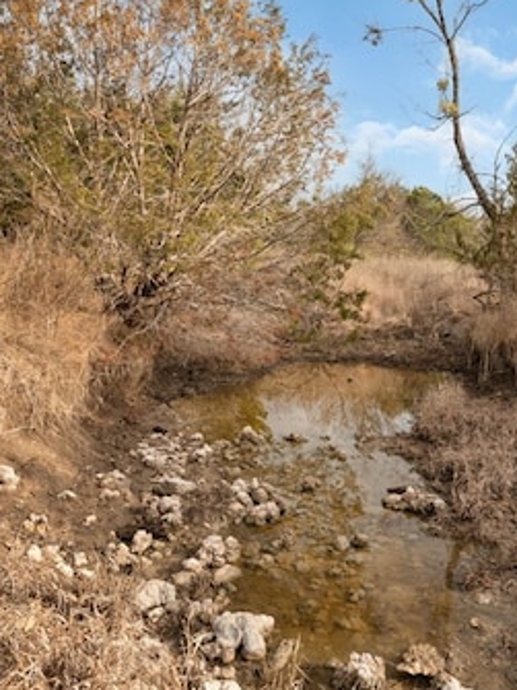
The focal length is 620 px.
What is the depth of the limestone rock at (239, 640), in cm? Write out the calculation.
Endpoints: (211, 627), (274, 627)
Physical size ≈ 28.3 cm
Size in pixels = 274 − 211 = 63 px
Depth = focal length × physical size ÷ size in pixels = 620 × 28.3 ÷ 63 = 278.5 cm
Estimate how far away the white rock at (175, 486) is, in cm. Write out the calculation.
Endpoints: (154, 484), (196, 486)
Physical size ≈ 30.5 cm
Size in pixels = √((196 − 154)² + (486 − 484)²) = 42 px
Depth = focal length × physical size ÷ size in pixels = 620 × 30.5 ÷ 42 = 450.2 cm
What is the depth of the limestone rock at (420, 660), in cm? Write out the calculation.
Endpoints: (395, 664), (445, 664)
Physical size ≈ 22.9 cm
Size in pixels = 445 − 395 = 50 px
Depth = focal length × physical size ÷ size in pixels = 620 × 22.9 ÷ 50 = 284.0 cm
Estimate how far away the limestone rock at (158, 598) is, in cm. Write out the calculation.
Endpoints: (134, 596), (177, 596)
Physical size ≈ 21.5 cm
Size in pixels = 177 − 134 = 43 px
Depth = focal length × physical size ÷ size in pixels = 620 × 21.5 ÷ 43 = 310.0 cm
